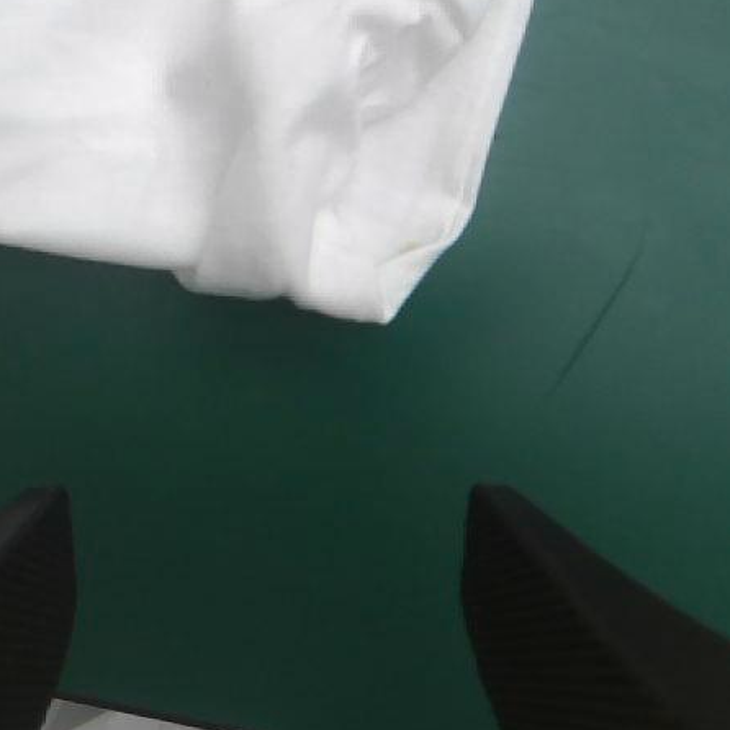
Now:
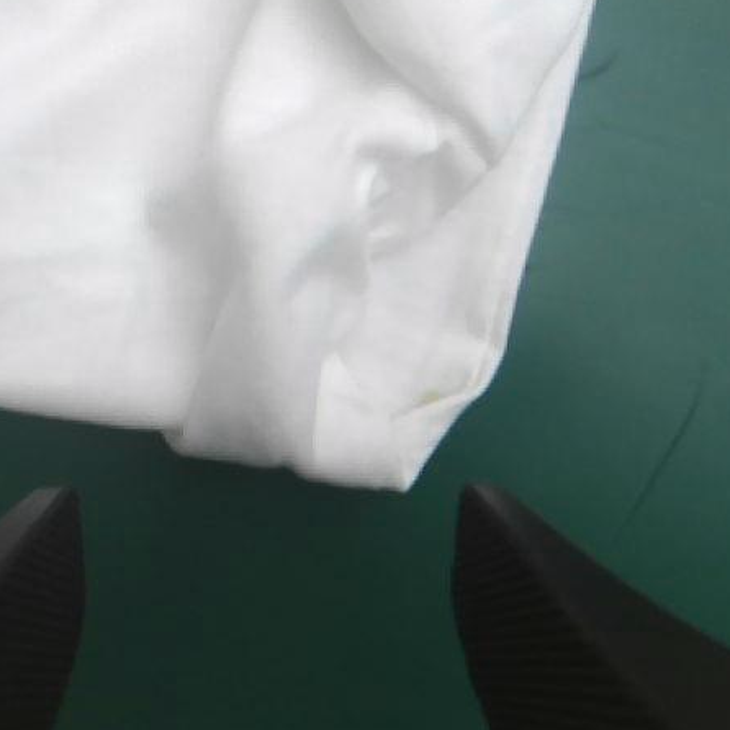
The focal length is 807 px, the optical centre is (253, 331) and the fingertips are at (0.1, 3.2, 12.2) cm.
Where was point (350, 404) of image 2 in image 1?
[340, 250]
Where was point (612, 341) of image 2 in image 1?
[566, 204]
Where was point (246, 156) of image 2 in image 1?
[255, 24]
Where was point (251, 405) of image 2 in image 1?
[256, 238]
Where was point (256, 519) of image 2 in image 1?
[256, 348]
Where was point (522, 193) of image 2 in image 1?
[493, 69]
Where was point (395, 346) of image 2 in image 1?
[380, 203]
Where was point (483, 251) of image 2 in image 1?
[458, 120]
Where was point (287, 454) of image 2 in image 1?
[286, 282]
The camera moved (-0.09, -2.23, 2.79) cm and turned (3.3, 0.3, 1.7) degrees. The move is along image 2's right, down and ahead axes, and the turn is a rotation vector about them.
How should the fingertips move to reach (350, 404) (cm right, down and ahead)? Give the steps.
Match in image 1: (340, 250)
Lens distortion: small
With the camera's turn undone = (340, 250) rotated by (-3.3, -0.3, -1.7) degrees = (334, 294)
Parallax in y = 294 - 404 = -110 px
Pixels from centre = 294 - 331 = -37 px
Depth = (focal length × move down - pixels from centre × move ahead) / parallax = (807 × (-2.23) - (-37) × 2.79) / (-110) = (-1799.61 - (-103.23)) / (-110) = -1696.38 / (-110) = 15.4 cm
Right of the camera = (x - centre x) × depth / focal length = (350 - 253) × 15.4 / 807 = 1.9 cm
Down from the camera = (y - centre y) × depth / focal length = (404 - 331) × 15.4 / 807 = 1.4 cm
From the fingertips = (right, down, depth) - fingertips = (1.9, 1.4, 15.4) - (0.1, 3.2, 12.2) = (1.8, -1.8, 3.2) cm
Between the fingers? no
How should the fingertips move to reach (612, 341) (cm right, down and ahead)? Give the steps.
Match in image 1: (566, 204)
Lens distortion: small
With the camera's turn undone = (566, 204) rotated by (-3.3, -0.3, -1.7) degrees = (556, 242)
Parallax in y = 242 - 341 = -99 px
Pixels from centre = 242 - 331 = -89 px
Depth = (focal length × move down - pixels from centre × move ahead) / parallax = (807 × (-2.23) - (-89) × 2.79) / (-99) = (-1799.61 - (-248.31)) / (-99) = -1551.3 / (-99) = 15.7 cm
Right of the camera = (x - centre x) × depth / focal length = (612 - 253) × 15.7 / 807 = 7.0 cm
Down from the camera = (y - centre y) × depth / focal length = (341 - 331) × 15.7 / 807 = 0.2 cm
From the fingertips = (right, down, depth) - fingertips = (7.0, 0.2, 15.7) - (0.1, 3.2, 12.2) = (6.9, -3.0, 3.5) cm
Between the fingers? no
